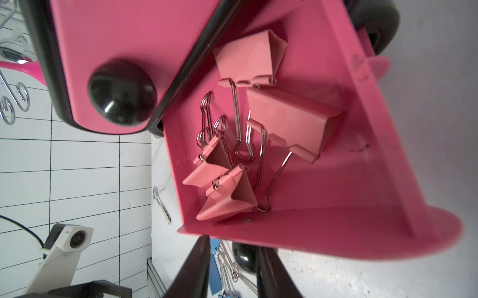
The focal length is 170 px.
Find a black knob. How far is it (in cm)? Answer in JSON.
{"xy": [121, 90], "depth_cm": 7.8}
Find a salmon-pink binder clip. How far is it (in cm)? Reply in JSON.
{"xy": [231, 198], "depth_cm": 11.5}
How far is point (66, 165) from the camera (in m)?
0.495
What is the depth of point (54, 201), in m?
0.475
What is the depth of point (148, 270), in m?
0.615
